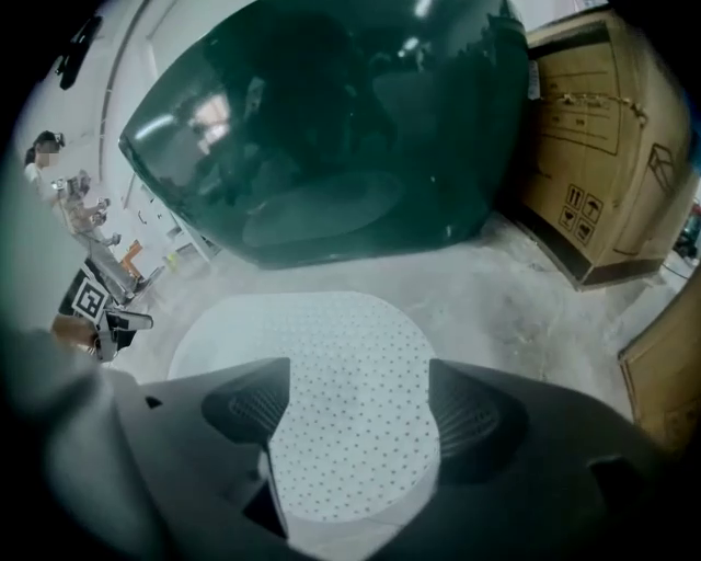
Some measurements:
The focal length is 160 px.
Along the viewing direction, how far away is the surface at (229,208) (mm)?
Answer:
308
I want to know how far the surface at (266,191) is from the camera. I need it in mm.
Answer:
278
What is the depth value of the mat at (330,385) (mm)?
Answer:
217
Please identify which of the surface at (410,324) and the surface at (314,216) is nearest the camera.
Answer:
surface at (410,324)
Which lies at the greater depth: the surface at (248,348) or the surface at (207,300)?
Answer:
surface at (207,300)
